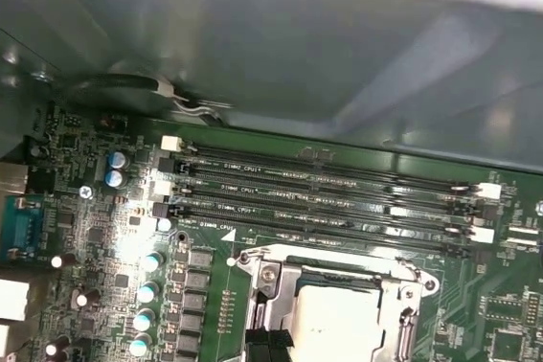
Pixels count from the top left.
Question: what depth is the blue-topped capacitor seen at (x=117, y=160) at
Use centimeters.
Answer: Approx. 18.0cm

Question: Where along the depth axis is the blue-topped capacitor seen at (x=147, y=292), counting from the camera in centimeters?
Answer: Approx. 18.2cm

